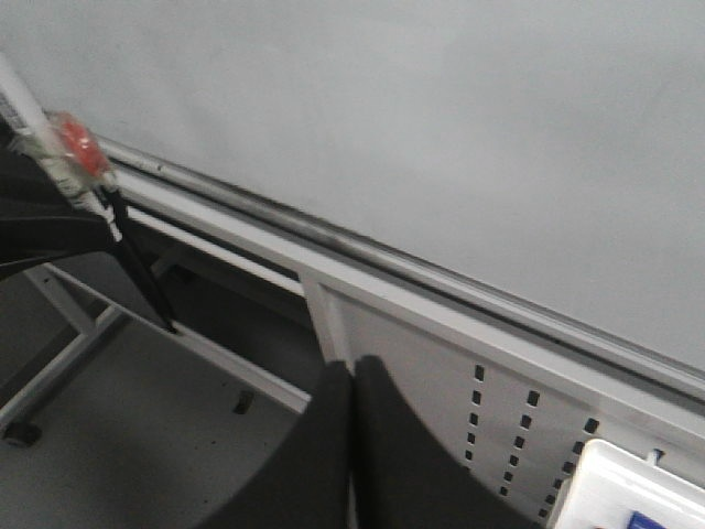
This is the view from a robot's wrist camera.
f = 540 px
**camera to the spot at <277, 143> distance pls
In centimetres, please.**
31.6 centimeters

**Camera-to-spot at <423, 211> range, in centimetres?**
28.7 centimeters

**What depth does the camera see the spot at <561, 212> at, in centimetres?**
23.7 centimeters

**Which has the lower depth value, the spot at <680, 218> or the spot at <659, 94>?**
the spot at <659, 94>

**Depth reading at the spot at <503, 290>, in centimetres?**
29.8 centimeters

**What distance is there between the spot at <503, 290> and the spot at <277, 143>, in centimetres?**
15.4 centimeters

**Looking at this photo, what's the depth of the spot at <56, 427>, in centimetres?**
123.4 centimeters

